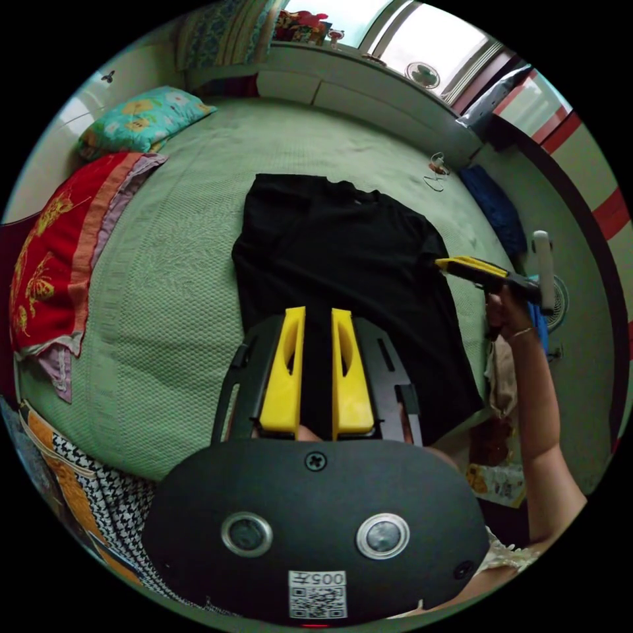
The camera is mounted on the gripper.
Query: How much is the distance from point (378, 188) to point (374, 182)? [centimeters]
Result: 4.5 cm
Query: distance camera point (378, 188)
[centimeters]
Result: 56.7 cm
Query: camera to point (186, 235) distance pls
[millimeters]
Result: 328 mm
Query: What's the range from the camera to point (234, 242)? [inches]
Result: 13.7 in
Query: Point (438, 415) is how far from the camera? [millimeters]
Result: 382 mm
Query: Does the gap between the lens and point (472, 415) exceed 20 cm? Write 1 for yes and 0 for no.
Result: 1
